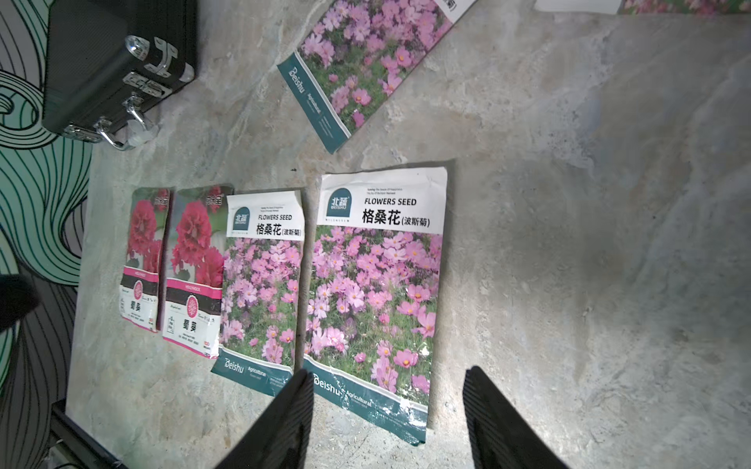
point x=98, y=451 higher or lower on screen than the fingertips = lower
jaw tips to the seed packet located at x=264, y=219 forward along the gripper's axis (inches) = 6.6
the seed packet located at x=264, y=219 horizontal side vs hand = left
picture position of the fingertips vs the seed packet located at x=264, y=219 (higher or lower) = lower
